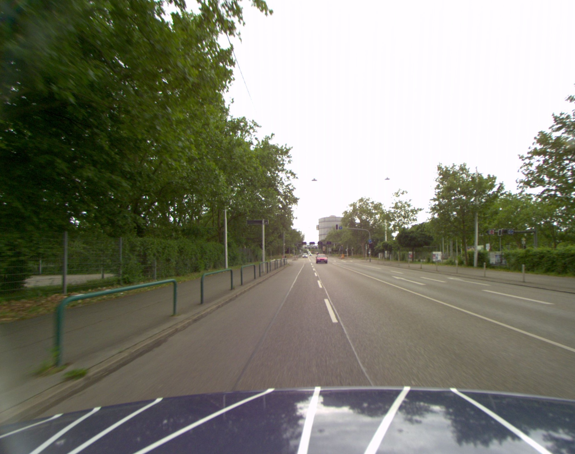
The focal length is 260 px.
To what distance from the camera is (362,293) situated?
33.6ft

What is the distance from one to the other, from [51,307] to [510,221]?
5909 cm

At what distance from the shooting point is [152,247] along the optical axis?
13.7 metres

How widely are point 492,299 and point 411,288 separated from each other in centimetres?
342

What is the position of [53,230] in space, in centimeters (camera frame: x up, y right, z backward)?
(-17, -758, -968)

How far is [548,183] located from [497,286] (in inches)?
300

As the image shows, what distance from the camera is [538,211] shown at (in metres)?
36.5

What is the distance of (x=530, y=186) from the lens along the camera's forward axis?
1335 centimetres

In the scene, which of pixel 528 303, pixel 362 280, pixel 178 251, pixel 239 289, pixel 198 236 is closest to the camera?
pixel 528 303

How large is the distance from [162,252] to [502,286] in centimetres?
1761

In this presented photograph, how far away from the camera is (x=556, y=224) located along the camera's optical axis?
35328 millimetres

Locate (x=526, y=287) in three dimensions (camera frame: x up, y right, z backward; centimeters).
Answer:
(-288, 1160, -1131)

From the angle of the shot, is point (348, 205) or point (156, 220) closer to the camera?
point (156, 220)

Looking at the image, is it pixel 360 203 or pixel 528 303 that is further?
pixel 360 203

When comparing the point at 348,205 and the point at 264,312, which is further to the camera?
the point at 348,205

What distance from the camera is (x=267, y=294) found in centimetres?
1076

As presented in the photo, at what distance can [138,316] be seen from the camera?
713 centimetres

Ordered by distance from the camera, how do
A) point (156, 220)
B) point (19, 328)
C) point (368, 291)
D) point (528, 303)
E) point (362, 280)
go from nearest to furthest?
point (19, 328) < point (528, 303) < point (368, 291) < point (362, 280) < point (156, 220)

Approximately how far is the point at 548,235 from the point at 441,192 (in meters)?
28.0

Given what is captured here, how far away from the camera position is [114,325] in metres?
6.20

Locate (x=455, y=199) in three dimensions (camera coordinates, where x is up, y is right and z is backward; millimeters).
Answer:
(2389, 14764, -21931)

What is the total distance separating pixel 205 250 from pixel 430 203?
842 inches

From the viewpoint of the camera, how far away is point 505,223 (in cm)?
4387
